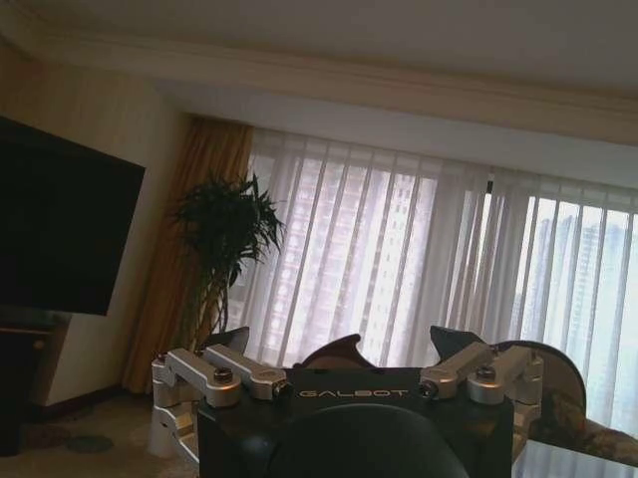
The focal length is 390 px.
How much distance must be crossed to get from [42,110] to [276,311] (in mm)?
2088

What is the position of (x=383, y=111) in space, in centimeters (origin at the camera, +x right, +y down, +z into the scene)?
(36.9, -78.1, 231.7)

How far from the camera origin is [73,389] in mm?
2489

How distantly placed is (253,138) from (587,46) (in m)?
2.31

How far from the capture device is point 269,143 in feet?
10.73

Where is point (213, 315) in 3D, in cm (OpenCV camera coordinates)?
(-70.8, 47.9, 259.6)

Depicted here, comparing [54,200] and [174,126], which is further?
[174,126]

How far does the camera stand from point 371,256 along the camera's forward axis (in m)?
3.05

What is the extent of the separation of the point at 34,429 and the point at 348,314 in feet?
6.77

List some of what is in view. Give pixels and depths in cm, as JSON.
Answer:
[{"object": "dark flat screen", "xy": [60, 219], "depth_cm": 210.3}, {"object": "tall green plant", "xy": [221, 245], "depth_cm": 237.1}]

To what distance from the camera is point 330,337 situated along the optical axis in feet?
9.74

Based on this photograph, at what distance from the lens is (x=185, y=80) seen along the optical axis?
95.86 inches

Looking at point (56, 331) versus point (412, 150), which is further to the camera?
point (412, 150)

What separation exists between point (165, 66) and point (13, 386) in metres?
1.96

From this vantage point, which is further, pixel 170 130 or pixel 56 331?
pixel 170 130

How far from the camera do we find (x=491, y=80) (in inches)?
85.66

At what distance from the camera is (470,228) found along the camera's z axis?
119.03 inches

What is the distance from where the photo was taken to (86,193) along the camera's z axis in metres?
2.18
